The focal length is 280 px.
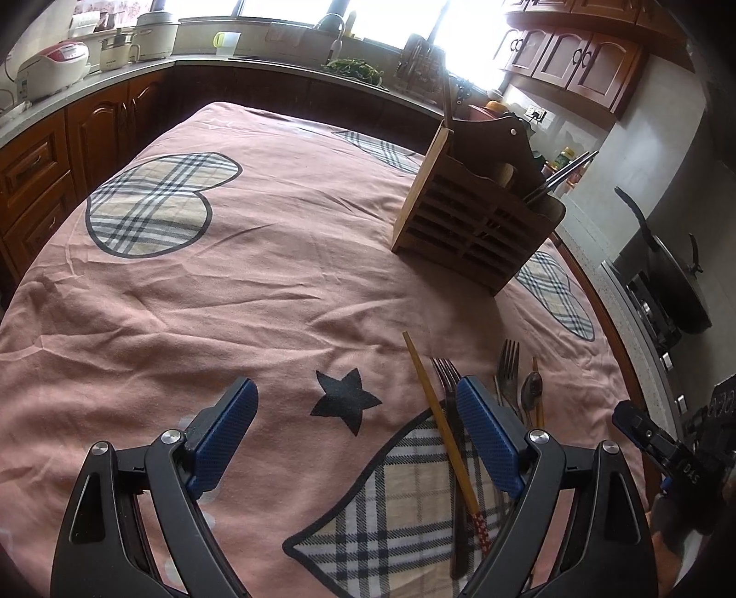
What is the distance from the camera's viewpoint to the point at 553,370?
0.261m

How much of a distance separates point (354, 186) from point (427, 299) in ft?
0.618

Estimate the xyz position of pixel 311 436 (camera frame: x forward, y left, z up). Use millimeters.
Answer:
(150, 25, -77)

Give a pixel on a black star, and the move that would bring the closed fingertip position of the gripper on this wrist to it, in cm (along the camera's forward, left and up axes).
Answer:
[347, 399], offset (4.1, 0.4, -2.7)

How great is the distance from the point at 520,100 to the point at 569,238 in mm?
1598

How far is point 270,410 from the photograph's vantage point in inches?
5.89

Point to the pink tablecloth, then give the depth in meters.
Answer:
[229,284], 0.194 meters

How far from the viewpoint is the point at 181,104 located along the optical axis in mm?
955

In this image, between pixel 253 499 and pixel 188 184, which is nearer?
pixel 253 499

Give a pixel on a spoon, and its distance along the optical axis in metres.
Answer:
(531, 387), 0.211 metres

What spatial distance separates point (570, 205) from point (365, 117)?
976 millimetres

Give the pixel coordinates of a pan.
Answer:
(675, 276)

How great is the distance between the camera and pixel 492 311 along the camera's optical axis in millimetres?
288

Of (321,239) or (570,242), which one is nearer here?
(321,239)

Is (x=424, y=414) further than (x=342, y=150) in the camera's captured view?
No

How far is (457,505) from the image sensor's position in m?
0.145

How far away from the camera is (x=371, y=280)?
25.0 centimetres

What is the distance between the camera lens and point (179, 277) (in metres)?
0.181

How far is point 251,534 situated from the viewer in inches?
4.00

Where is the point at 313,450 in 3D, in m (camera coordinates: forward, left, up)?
(0.145, 0.023, -0.084)

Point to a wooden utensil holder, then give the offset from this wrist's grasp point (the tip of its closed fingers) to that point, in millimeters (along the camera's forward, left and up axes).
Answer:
[468,230], offset (131, -115, 106)

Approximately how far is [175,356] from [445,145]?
0.839ft
